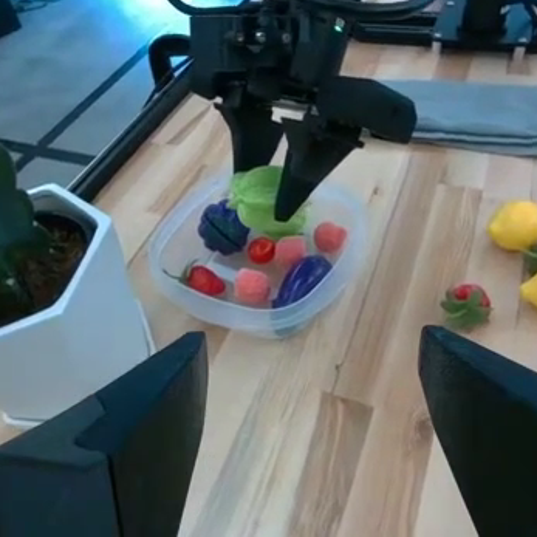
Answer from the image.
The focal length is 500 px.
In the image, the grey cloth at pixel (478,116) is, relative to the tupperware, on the right.
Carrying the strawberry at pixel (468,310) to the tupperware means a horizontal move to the left in the frame.
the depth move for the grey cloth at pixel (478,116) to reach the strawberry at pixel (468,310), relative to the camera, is closer
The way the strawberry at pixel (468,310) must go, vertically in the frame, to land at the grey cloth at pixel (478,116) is up.
